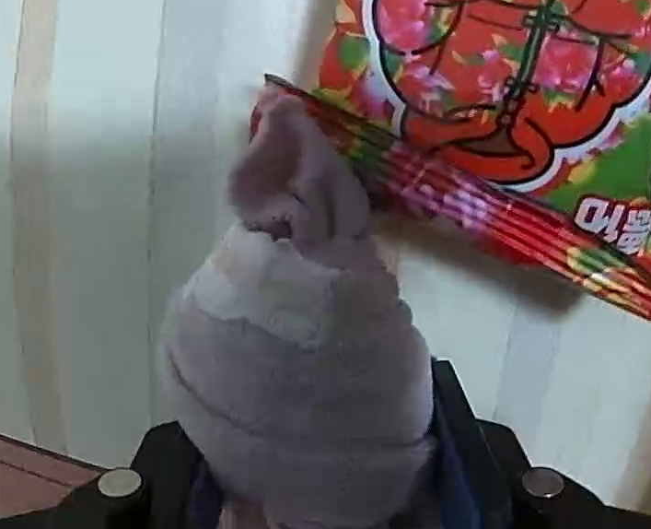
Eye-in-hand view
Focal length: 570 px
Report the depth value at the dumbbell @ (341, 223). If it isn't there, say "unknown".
unknown
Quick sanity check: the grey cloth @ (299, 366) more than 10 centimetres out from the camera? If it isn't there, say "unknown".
No
